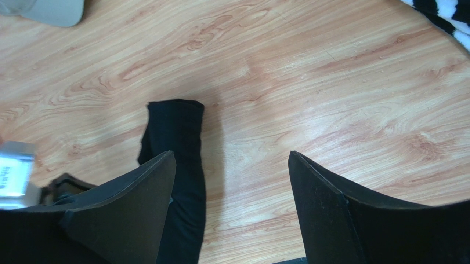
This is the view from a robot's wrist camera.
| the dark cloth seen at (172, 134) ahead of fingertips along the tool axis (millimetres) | 113 |
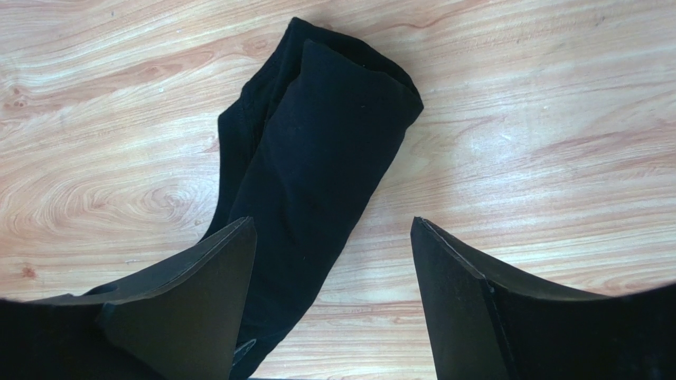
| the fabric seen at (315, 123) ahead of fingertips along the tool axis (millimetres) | 65 |
